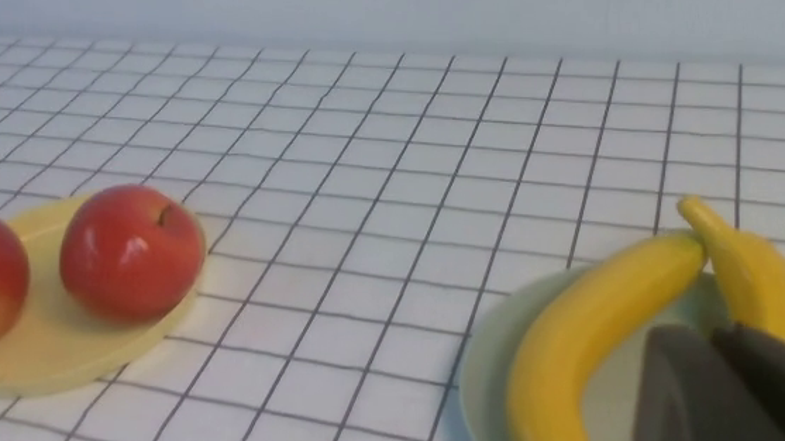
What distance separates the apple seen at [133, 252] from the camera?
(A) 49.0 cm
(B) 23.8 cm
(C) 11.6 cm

(A)

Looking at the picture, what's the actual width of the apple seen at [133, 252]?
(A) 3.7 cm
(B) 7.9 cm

(B)

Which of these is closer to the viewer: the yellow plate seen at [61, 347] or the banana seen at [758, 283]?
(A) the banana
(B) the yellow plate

(A)

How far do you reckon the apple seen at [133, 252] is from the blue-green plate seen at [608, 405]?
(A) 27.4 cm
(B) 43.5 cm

(A)

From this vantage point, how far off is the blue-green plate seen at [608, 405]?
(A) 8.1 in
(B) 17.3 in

(B)

